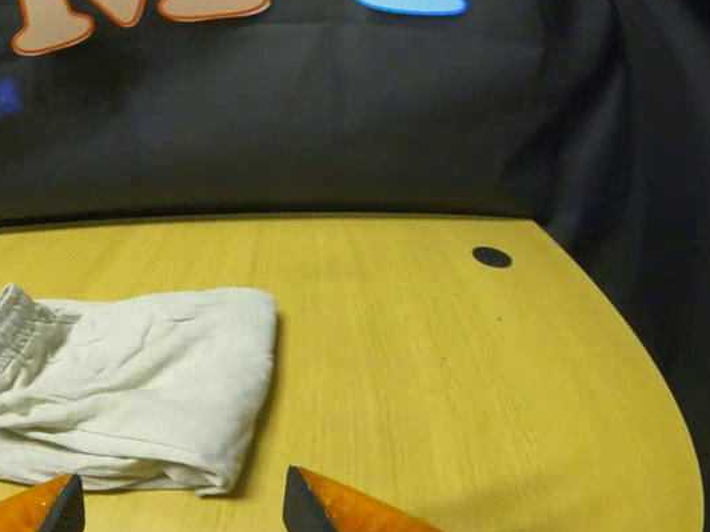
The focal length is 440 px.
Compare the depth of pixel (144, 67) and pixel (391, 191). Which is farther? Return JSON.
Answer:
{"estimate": "pixel (391, 191)"}
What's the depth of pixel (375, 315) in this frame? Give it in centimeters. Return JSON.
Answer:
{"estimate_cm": 43.0}
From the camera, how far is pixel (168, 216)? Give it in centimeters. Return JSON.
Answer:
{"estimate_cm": 62.6}
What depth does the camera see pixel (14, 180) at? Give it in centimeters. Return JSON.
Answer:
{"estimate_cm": 51.2}
